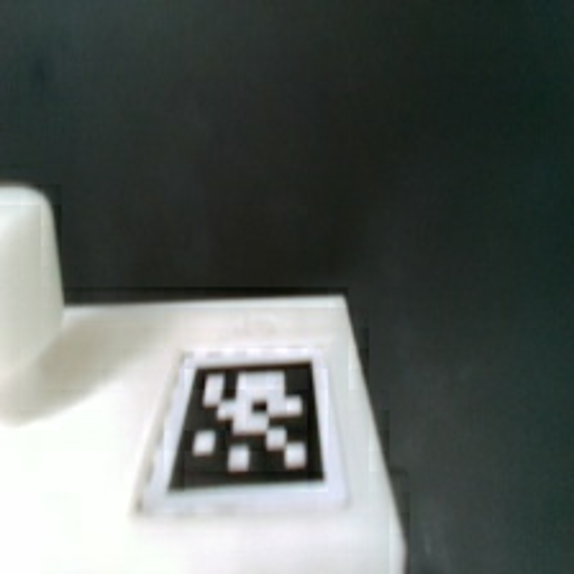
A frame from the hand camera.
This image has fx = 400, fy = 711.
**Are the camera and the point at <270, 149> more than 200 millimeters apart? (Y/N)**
N

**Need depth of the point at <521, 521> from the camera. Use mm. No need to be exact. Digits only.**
124

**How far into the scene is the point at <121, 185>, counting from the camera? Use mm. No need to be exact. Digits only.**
113

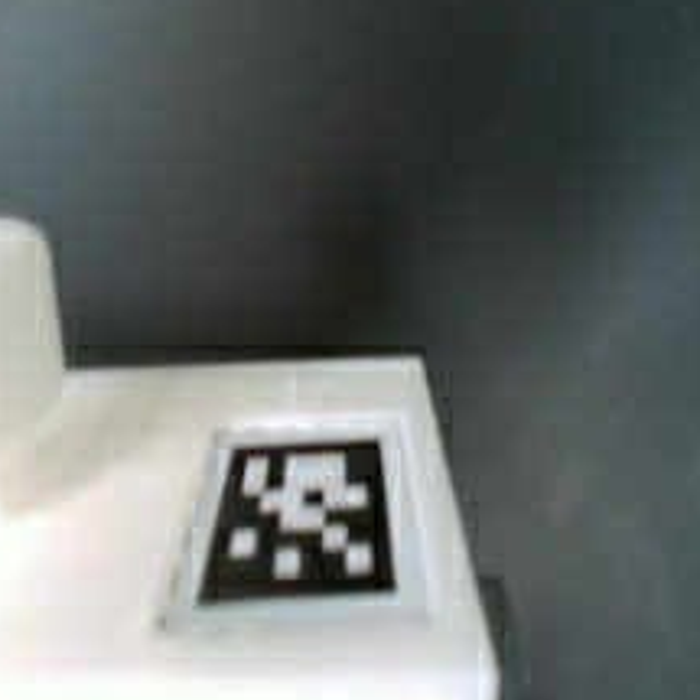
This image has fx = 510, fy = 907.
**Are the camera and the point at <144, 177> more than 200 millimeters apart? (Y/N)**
N

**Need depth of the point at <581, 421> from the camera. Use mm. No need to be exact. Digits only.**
118

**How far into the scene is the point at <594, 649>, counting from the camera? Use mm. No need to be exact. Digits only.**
130

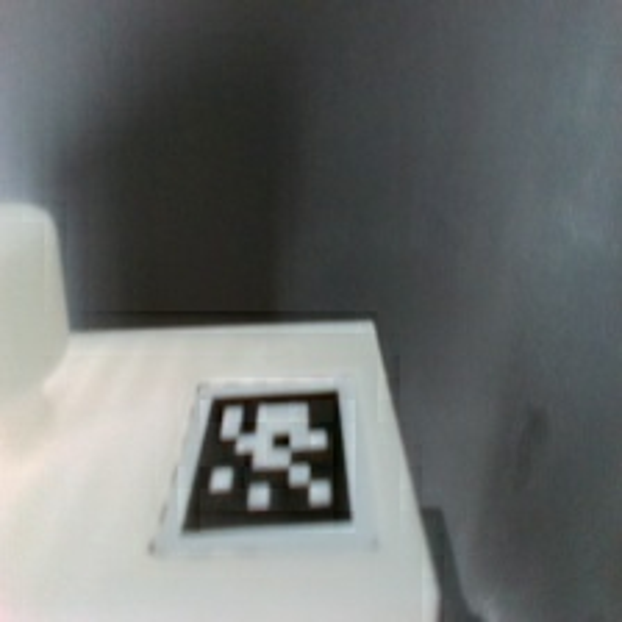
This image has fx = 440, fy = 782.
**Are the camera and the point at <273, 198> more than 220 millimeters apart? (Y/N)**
N

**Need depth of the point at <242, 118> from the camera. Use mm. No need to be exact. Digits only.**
107

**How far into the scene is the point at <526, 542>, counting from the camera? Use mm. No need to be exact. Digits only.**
130

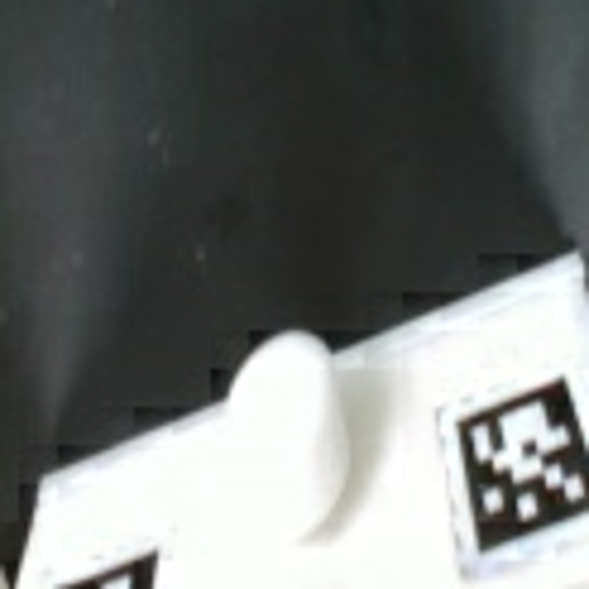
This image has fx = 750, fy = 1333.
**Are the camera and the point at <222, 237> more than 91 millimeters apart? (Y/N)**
Y

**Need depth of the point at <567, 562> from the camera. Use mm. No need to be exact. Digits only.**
109

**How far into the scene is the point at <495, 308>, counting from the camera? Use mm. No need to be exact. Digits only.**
144

